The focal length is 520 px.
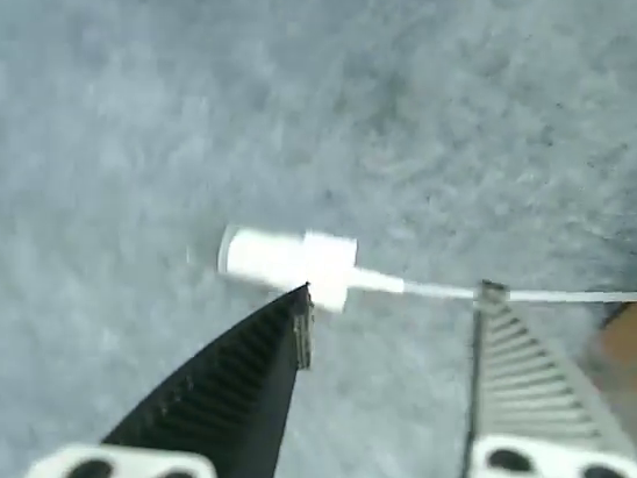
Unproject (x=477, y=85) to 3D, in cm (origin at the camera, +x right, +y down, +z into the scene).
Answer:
(4.5, -4.3, 14.7)

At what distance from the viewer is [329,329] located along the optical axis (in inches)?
7.33

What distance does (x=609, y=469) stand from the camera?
74mm

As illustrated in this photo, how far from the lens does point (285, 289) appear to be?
181mm

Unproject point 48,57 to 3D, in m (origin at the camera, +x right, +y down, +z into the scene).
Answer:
(-0.078, -0.052, 0.151)

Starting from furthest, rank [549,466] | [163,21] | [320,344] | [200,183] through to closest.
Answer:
[320,344] → [200,183] → [163,21] → [549,466]

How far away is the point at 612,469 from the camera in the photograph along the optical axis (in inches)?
2.91

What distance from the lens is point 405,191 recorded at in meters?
0.162

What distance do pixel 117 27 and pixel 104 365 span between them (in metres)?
0.120

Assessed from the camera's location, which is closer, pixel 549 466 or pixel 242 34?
pixel 549 466

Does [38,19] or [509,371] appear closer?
[509,371]

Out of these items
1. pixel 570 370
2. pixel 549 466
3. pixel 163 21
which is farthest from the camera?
pixel 163 21

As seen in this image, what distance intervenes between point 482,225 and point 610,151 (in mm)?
42

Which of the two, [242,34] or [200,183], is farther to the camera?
[200,183]

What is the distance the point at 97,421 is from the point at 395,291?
128 millimetres

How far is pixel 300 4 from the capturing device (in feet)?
0.463

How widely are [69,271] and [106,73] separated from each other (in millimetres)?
70

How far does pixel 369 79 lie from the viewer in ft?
0.487

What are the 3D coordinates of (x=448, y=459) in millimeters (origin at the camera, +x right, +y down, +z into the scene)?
(51, 87, 210)

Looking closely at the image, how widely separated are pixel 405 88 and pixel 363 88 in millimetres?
12

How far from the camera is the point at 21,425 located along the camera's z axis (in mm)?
212

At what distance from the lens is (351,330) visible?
0.186 meters

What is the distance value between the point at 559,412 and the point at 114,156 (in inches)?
5.49
